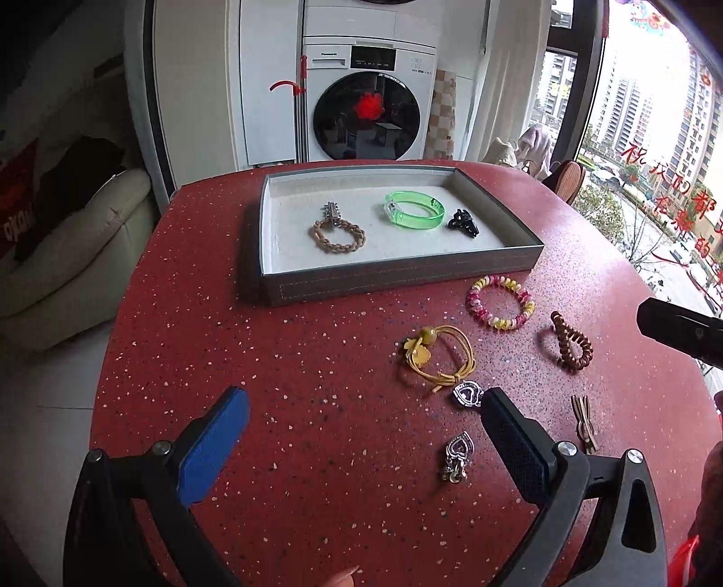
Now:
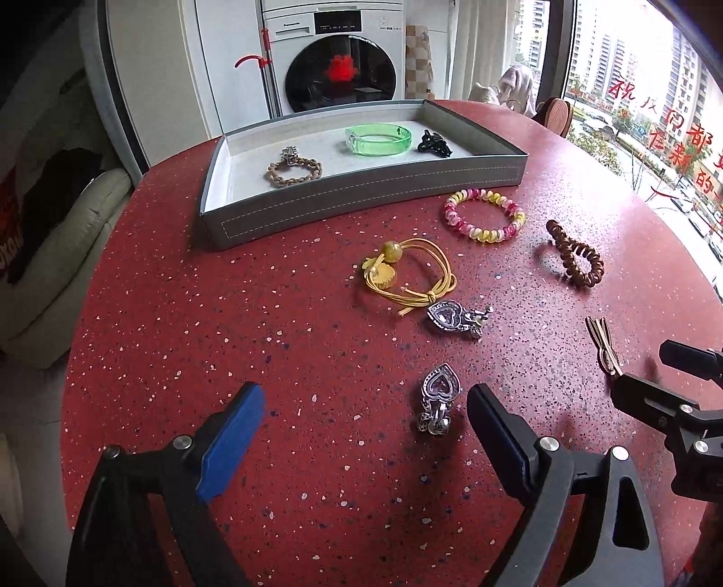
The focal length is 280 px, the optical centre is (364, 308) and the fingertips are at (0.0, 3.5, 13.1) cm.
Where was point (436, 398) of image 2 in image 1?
[456, 457]
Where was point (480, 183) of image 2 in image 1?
[500, 269]
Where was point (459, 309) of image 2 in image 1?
[477, 388]
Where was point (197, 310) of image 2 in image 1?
[253, 364]
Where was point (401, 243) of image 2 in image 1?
[436, 328]
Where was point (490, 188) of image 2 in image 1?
[508, 273]
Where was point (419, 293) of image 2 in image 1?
[448, 375]
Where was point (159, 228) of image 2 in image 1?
[200, 263]
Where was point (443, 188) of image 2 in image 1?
[469, 273]
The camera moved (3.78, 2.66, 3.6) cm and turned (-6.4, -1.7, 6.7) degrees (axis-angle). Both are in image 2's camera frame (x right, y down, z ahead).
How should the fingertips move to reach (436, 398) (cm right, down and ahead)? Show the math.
In image 1: (456, 457)
Lens distortion: too large to triangulate
Depth ≈ 11.8 cm
Right of the camera ≈ 3.2 cm
Down from the camera ≈ 4.0 cm
From the fingertips = (right, down, depth) - fingertips = (3.2, 4.0, 11.8) - (0.0, 3.5, 13.1) = (3.2, 0.5, -1.3) cm
Would the fingertips close on that exact spot? maybe
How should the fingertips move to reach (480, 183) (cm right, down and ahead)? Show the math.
In image 1: (500, 269)
Lens distortion: too large to triangulate
Depth ≈ 21.8 cm
Right of the camera ≈ 10.4 cm
Down from the camera ≈ -11.4 cm
From the fingertips = (right, down, depth) - fingertips = (10.4, -11.4, 21.8) - (0.0, 3.5, 13.1) = (10.4, -14.9, 8.7) cm
Would the fingertips close on that exact spot? no
